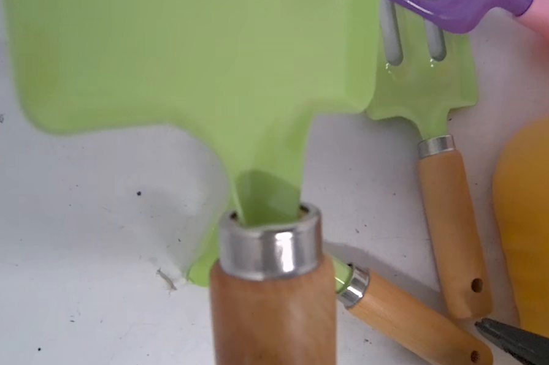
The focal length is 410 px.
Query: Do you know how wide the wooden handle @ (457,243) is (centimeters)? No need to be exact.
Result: Probably around 2 cm.
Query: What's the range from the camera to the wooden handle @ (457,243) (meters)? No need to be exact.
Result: It's roughly 0.20 m from the lens.
